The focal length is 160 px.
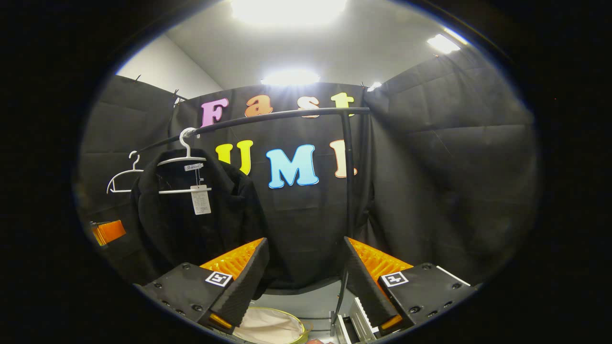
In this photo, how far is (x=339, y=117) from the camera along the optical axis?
1.161 m

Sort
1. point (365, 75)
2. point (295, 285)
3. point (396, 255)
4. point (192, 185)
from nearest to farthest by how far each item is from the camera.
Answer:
point (192, 185)
point (396, 255)
point (295, 285)
point (365, 75)

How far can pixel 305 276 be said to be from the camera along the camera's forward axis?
40.99 inches

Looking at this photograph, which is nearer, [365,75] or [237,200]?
[237,200]

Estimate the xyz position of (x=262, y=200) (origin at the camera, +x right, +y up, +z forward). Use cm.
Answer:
(-31.7, -20.8, 105.0)

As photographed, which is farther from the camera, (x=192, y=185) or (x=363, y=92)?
(x=363, y=92)

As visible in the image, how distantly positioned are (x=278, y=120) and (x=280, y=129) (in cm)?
9.9

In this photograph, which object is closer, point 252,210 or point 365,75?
point 252,210

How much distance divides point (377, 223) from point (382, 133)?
2.609 feet

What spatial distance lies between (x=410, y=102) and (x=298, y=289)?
6.251 feet

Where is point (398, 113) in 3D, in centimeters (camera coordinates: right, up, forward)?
(63.3, 48.9, 84.4)

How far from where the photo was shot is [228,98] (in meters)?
1.100

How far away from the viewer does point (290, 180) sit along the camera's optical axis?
108.3 cm

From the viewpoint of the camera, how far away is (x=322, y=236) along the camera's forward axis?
1.072 metres

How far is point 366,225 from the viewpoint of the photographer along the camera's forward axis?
1153 millimetres

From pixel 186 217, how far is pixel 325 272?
125.7cm

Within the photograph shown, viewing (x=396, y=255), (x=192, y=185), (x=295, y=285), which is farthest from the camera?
(x=295, y=285)

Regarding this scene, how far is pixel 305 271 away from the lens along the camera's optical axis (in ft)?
3.417

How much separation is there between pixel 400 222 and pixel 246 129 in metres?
1.362

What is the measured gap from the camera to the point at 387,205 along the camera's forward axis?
37.90 inches

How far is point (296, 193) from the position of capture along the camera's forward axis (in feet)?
3.533

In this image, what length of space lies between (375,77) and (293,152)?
2.785 meters

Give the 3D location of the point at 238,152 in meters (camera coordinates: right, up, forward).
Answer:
(-0.526, 0.202, 1.076)
